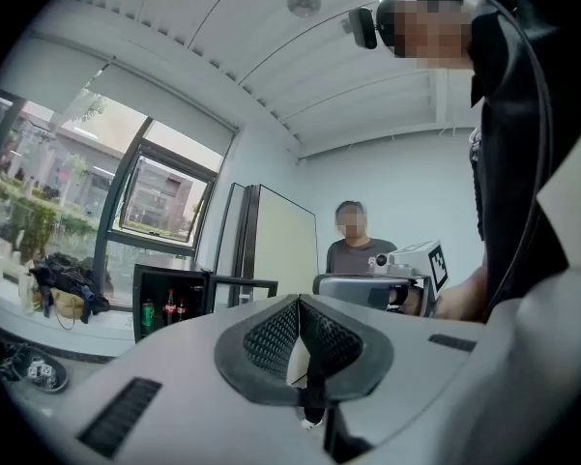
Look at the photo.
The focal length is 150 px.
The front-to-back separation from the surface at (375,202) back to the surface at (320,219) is 1.2 feet.
